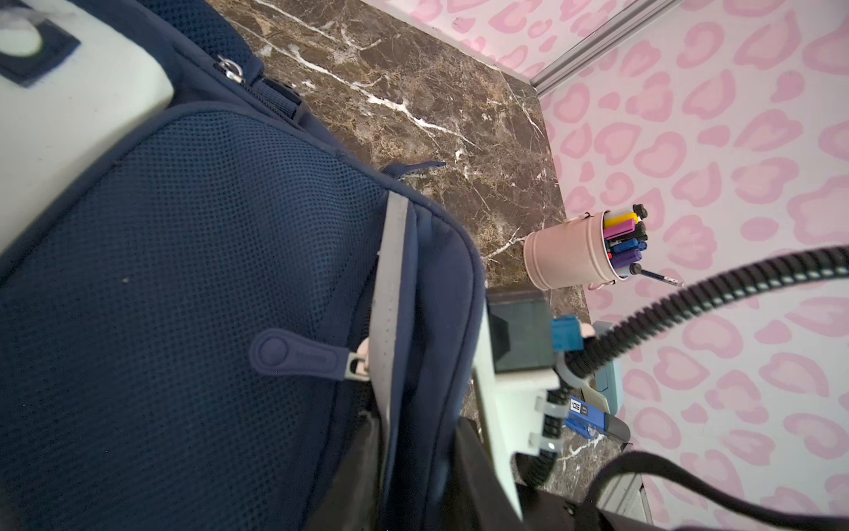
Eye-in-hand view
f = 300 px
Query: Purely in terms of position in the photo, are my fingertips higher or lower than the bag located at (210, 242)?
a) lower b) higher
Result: a)
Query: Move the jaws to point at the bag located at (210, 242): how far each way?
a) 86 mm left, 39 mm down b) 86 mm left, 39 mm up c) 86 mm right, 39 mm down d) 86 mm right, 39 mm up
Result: b)
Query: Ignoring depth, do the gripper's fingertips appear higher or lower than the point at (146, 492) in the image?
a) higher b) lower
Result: a)
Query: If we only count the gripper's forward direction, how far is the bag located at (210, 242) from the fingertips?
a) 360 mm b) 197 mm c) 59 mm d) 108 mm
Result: c)
